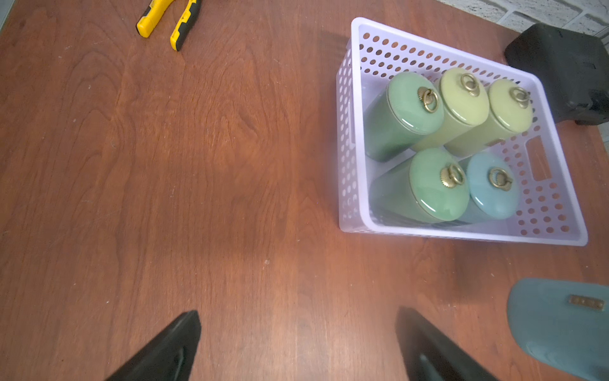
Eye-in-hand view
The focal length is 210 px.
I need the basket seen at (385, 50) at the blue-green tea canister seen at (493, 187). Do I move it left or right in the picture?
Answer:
right
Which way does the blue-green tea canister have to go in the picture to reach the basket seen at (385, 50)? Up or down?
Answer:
up
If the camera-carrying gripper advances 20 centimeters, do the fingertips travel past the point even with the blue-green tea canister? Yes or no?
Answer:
yes
